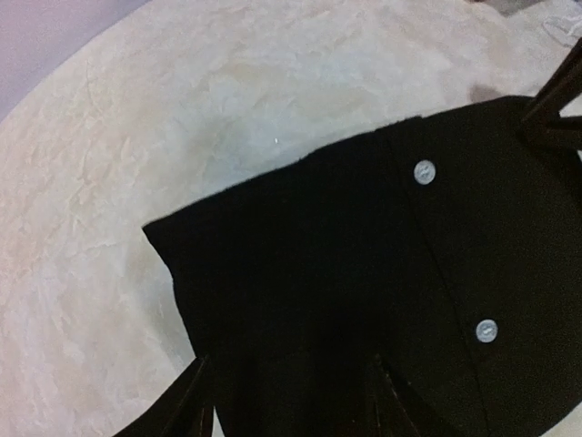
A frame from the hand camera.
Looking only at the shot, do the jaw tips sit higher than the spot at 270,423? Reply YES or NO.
YES.
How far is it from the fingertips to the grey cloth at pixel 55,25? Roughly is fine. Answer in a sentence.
It measures 44 centimetres.
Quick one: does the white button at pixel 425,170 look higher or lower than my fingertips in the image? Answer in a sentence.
In the image, the white button at pixel 425,170 appears higher than the fingertips.
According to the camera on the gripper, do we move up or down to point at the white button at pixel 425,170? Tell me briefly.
Up, in its own frame.
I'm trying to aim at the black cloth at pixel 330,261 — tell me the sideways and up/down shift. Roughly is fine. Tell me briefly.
Approximately 2 centimetres right and 0 centimetres up.
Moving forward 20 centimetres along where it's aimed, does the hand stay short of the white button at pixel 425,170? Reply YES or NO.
NO.
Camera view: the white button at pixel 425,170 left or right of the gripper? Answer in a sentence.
Pretty sure it's right.
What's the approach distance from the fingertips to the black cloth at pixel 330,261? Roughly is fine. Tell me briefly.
Around 6 centimetres to go.
